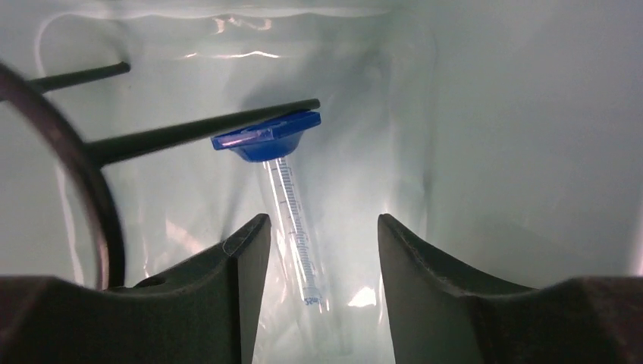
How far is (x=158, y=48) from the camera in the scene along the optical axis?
7.30 inches

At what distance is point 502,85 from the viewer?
0.186m

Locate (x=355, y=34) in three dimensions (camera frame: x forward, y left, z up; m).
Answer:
(0.182, -0.015, 0.085)

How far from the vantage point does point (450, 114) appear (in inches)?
7.48

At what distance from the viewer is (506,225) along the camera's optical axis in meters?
0.204

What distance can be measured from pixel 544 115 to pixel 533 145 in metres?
0.018

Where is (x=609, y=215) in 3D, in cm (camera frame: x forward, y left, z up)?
(20.1, -17.4, -1.7)

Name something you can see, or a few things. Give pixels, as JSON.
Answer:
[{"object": "black wire ring", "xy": [90, 189]}]

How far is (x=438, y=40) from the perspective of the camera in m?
0.182

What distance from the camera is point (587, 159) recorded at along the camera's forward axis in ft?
0.635

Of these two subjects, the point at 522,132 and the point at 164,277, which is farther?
the point at 522,132

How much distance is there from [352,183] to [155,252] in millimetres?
135

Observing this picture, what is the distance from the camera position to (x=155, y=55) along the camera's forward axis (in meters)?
0.186

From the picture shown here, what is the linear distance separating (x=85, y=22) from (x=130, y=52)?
0.097ft

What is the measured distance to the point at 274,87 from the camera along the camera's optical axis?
18.8 centimetres

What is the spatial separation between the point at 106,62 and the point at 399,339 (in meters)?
0.212

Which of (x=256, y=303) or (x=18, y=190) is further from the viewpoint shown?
(x=18, y=190)

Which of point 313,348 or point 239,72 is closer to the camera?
point 239,72
